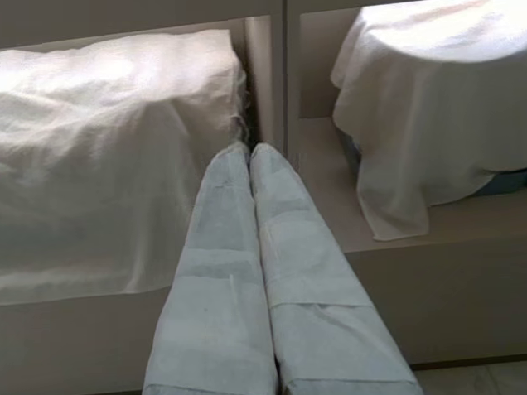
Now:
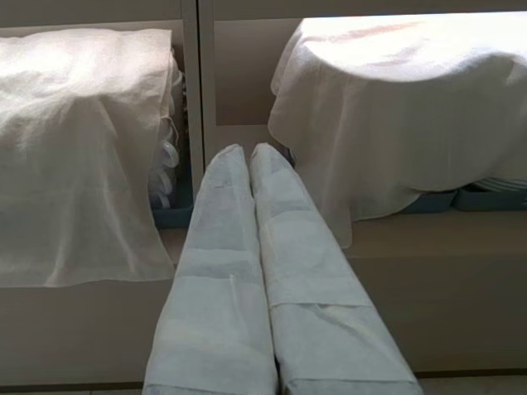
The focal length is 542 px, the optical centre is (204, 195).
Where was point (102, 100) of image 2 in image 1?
[173, 103]
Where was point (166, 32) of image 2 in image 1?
[224, 32]
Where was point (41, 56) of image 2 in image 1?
[104, 65]
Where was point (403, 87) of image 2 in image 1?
[476, 67]
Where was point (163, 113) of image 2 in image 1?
[232, 112]
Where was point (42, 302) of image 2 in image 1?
[120, 309]
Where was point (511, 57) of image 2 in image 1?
out of view
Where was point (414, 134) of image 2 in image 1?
[489, 114]
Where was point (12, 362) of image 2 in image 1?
[87, 371]
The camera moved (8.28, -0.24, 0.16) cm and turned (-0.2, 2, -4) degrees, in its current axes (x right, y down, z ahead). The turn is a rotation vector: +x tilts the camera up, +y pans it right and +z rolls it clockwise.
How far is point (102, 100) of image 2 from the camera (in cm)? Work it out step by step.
In image 1: (173, 103)
Lens distortion: small
Without the rotation = (173, 103) rotated by (0.2, -2, 4) degrees = (161, 98)
Shift in x = 161 - 102 = 59 px
Pixels from centre = 161 - 204 = -43 px
Depth = (focal length × move right - pixels from centre × move ahead) / shift = (542 × 8.28 - (-43) × 0.16) / 59 = (4487.76 - (-6.88)) / 59 = 4494.64 / 59 = 76.2 cm
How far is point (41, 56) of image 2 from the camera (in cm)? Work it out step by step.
In image 1: (104, 65)
Lens distortion: small
Without the rotation = (104, 65) rotated by (0.2, -2, 4) degrees = (94, 55)
Shift in x = 94 - 41 = 53 px
Pixels from centre = 94 - 204 = -110 px
Depth = (focal length × move right - pixels from centre × move ahead) / shift = (542 × 8.28 - (-110) × 0.16) / 53 = (4487.76 - (-17.6)) / 53 = 4505.36 / 53 = 85.0 cm
